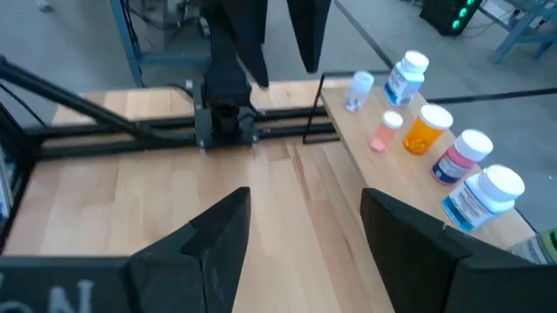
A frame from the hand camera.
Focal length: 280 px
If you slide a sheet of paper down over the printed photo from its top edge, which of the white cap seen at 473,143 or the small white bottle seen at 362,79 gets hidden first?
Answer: The small white bottle.
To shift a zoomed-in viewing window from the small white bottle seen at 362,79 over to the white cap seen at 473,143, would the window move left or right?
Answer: Right.
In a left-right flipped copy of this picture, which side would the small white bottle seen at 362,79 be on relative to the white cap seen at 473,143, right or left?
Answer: Right.
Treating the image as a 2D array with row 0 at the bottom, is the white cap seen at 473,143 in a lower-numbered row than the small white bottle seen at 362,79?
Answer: Yes.
